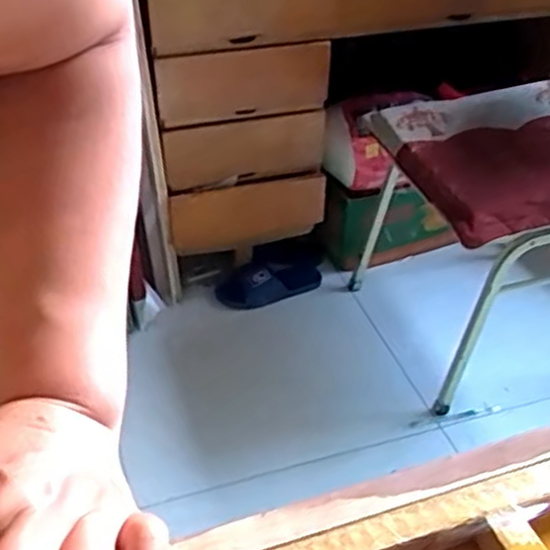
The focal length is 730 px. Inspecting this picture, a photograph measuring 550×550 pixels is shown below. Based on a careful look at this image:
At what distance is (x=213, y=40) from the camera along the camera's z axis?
1.445 meters

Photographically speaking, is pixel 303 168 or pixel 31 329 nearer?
pixel 31 329

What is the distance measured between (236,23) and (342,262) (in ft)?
2.102

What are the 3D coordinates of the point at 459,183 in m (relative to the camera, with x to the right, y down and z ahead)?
(0.310, -0.153, 1.233)

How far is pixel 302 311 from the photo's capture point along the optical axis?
1791 millimetres

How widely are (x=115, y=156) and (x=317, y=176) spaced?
1.358 meters

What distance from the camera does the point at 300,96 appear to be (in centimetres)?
148.6

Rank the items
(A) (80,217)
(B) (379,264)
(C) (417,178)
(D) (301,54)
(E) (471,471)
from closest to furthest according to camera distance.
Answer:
(E) (471,471)
(A) (80,217)
(C) (417,178)
(D) (301,54)
(B) (379,264)

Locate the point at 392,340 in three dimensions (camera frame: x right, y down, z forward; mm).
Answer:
(265, 149, 1650)

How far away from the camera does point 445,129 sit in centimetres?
135.7

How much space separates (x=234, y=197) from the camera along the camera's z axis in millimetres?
1708

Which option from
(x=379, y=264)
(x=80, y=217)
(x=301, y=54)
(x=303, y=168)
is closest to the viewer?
(x=80, y=217)

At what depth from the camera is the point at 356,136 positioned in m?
1.611

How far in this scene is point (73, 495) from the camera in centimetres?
26.9

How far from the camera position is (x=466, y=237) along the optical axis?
45.84 inches

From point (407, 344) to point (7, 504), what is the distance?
4.658 feet

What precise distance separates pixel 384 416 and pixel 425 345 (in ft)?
0.695

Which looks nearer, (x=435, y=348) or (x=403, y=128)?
(x=403, y=128)

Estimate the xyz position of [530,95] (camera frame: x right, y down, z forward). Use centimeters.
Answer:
(53.2, -37.2, 153.4)

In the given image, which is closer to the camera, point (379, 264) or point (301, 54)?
point (301, 54)

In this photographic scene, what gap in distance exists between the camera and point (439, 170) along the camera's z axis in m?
1.260

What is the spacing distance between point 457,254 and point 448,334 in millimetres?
265

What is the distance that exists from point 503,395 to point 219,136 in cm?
91.0
